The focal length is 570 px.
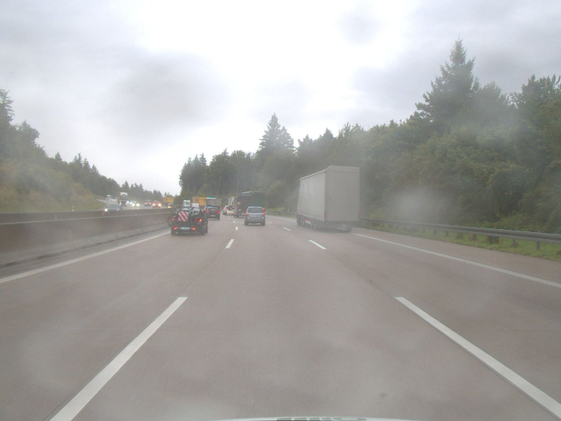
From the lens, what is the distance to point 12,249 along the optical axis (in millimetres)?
14387

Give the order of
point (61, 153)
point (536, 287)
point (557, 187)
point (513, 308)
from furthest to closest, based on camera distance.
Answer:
point (557, 187), point (61, 153), point (536, 287), point (513, 308)

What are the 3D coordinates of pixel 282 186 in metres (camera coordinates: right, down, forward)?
(0.13, -1.48, 36.58)

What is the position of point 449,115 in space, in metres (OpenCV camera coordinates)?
(18.01, -9.68, 60.02)

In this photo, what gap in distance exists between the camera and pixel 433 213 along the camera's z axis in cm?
4360

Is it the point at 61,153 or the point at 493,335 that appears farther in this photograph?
the point at 61,153

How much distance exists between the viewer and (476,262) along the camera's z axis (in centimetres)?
1660

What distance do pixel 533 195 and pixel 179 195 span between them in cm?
1836

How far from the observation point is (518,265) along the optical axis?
15898 millimetres

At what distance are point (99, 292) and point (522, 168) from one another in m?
28.6

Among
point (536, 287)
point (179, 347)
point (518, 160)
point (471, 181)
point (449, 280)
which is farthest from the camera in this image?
point (471, 181)

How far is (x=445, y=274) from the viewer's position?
13512mm

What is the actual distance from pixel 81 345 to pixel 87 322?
130cm

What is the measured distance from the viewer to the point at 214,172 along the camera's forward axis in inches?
1128

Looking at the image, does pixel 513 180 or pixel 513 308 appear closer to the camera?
pixel 513 308

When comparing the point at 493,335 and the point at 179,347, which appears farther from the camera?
the point at 493,335

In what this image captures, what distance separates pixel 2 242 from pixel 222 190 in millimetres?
15041

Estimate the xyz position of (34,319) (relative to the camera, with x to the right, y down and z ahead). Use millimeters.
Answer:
(-3471, 1464, 8074)

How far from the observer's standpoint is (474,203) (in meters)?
37.9

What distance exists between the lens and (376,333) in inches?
280

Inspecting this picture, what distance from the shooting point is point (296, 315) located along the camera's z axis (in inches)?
333

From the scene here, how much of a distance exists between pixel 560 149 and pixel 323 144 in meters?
14.2

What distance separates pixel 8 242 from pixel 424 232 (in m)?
25.6
